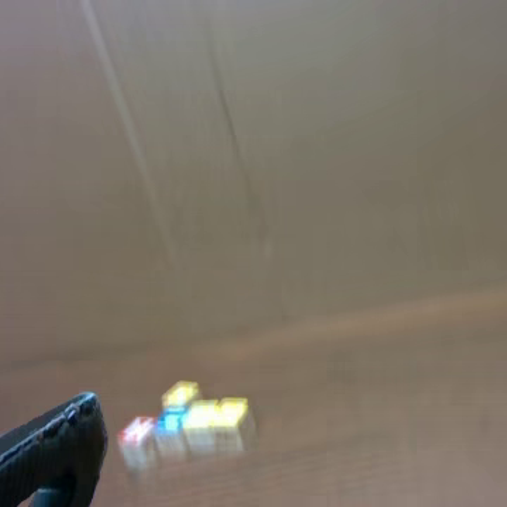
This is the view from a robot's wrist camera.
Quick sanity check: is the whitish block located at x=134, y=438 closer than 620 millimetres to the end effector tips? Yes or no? Yes
